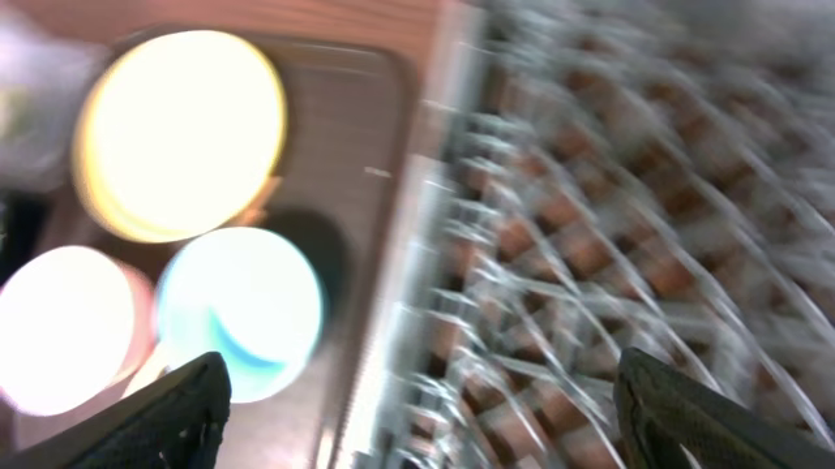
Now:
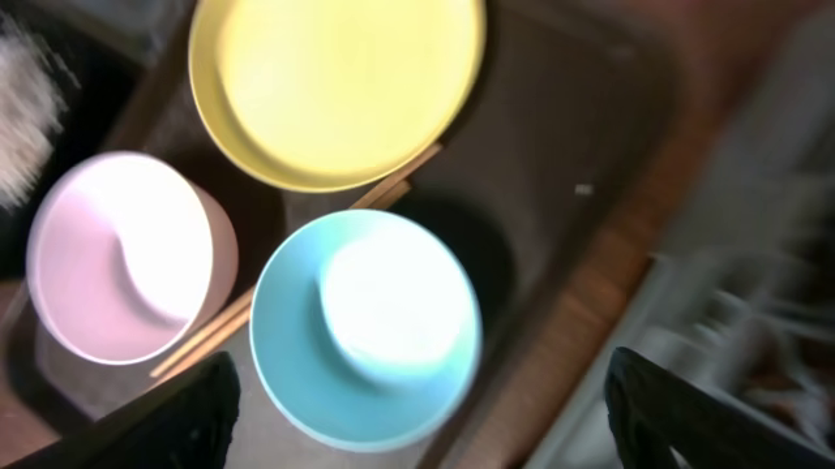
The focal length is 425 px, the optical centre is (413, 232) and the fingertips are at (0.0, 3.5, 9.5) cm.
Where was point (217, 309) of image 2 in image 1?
[141, 356]
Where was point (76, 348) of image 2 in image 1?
[27, 411]
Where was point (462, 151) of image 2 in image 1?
[296, 176]
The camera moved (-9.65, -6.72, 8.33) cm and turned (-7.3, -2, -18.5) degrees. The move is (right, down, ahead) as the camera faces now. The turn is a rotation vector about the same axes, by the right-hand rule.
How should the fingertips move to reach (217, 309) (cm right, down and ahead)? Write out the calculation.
Same point in image 1: (141, 356)
Lens distortion: small
With the camera's turn undone = (141, 356) rotated by (7.3, 2, 18.5) degrees = (150, 212)
Shift in y = 212 − 309 = -97 px
Pixels from centre = 212 − 232 = -20 px
Depth = (focal length × move down − pixels from centre × move ahead) ÷ shift = (425 × (-6.72) − (-20) × 8.33) ÷ (-97) = (-2856 − (-166.6)) ÷ (-97) = -2689.4 ÷ (-97) = 27.7 cm
Right of the camera = (x − centre x) × depth ÷ focal length = (217 − 413) × 27.7 ÷ 425 = -12.8 cm
Down from the camera = (y − centre y) × depth ÷ focal length = (309 − 232) × 27.7 ÷ 425 = 5.0 cm
From the fingertips = (right, down, depth) − fingertips = (-12.8, 5.0, 27.7) − (0.0, 3.5, 9.5) = (-12.8, 1.5, 18.2) cm
If I closed now, would that point be between the fingertips? no
